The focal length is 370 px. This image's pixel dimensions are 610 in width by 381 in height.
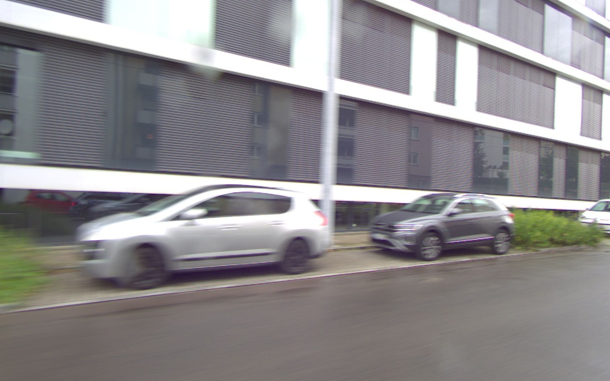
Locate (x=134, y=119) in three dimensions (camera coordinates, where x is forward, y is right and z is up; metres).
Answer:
(10.14, -4.60, 1.86)

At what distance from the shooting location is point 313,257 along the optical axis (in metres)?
8.22

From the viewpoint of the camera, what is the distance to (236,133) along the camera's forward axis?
37.9 ft

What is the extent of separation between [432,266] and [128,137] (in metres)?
8.35

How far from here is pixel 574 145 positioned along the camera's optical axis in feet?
70.1

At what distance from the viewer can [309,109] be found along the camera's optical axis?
42.0 ft

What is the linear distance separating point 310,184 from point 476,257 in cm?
567

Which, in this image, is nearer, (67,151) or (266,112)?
(67,151)

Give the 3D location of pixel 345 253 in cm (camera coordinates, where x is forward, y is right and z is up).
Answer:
(882, 97, -145)

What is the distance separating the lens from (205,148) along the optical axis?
1110 centimetres

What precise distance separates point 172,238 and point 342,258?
3784 millimetres

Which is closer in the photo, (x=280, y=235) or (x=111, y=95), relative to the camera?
(x=280, y=235)

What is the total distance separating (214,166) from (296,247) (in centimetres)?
530

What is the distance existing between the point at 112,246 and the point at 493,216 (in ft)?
29.0

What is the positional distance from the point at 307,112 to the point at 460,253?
6647mm

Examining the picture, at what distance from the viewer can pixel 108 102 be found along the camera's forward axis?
9.85 metres

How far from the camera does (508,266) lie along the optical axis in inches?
300

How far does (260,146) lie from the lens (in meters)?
11.9

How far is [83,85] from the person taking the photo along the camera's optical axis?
9.62 meters

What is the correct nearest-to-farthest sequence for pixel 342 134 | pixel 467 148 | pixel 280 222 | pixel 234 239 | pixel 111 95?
pixel 234 239 → pixel 280 222 → pixel 111 95 → pixel 342 134 → pixel 467 148

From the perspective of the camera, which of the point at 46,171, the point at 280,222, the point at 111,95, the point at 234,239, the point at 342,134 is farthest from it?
the point at 342,134

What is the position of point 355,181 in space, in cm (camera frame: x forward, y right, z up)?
(1378, 189, 34)

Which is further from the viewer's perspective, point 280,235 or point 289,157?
point 289,157
